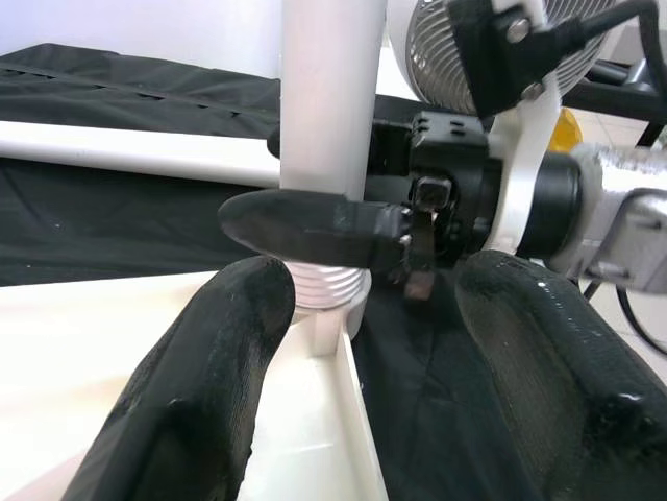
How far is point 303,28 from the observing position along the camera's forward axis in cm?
14.6

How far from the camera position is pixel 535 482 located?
2.75 inches

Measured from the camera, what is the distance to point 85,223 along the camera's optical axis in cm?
25.8

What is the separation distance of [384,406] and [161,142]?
0.757 feet

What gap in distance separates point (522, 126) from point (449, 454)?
0.412 ft

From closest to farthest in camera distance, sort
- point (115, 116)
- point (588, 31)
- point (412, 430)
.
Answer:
point (588, 31)
point (412, 430)
point (115, 116)

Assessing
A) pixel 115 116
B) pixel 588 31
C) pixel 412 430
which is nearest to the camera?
pixel 588 31

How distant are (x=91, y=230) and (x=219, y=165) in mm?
90

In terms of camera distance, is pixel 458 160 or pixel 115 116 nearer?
pixel 458 160

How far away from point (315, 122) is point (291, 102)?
12mm

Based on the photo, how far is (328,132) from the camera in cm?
15.7

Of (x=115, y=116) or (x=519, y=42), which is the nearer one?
(x=519, y=42)

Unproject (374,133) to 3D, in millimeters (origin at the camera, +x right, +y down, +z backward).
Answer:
(17, -51, -188)

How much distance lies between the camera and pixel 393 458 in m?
0.166

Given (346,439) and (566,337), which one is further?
(346,439)

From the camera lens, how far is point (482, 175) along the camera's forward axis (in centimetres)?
15.2

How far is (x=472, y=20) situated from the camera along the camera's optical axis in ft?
0.402

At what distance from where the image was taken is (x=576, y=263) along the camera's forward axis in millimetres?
165

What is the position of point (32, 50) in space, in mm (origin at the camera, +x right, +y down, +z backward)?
(-358, -232, -500)

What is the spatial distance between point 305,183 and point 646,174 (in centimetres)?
12.4

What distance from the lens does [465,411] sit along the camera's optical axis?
0.179 meters

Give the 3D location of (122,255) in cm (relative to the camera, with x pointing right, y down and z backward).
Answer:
(-12.1, 0.4, -23.9)

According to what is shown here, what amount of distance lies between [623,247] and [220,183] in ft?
0.780
